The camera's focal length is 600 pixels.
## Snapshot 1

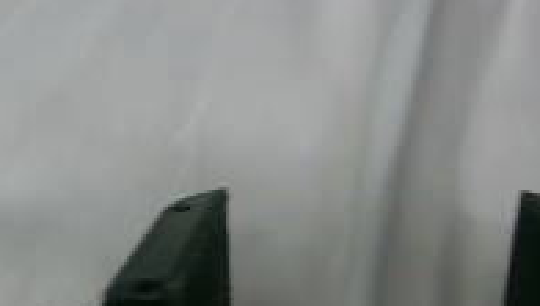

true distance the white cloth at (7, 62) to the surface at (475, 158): 13.0 cm
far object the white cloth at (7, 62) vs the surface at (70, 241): the white cloth at (7, 62)
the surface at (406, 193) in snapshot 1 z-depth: 14.5 cm
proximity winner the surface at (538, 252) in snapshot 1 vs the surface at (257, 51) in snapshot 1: the surface at (538, 252) in snapshot 1
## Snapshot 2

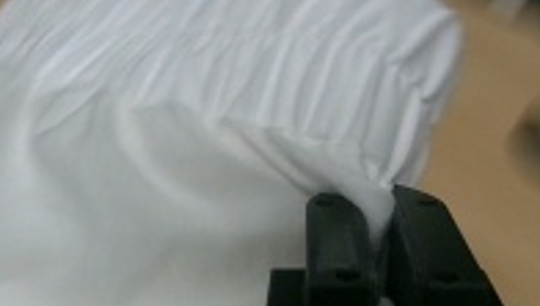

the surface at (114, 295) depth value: 16.7 cm
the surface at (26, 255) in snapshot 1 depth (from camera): 14.8 cm
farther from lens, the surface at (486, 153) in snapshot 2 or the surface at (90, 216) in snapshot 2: the surface at (486, 153) in snapshot 2
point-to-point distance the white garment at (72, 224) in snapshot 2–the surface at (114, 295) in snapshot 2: 2.6 cm
